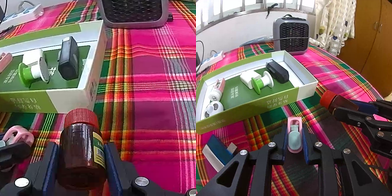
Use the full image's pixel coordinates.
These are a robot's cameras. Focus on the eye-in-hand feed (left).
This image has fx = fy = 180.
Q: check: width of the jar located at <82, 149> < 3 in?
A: yes
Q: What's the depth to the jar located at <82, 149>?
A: about 4.2 in
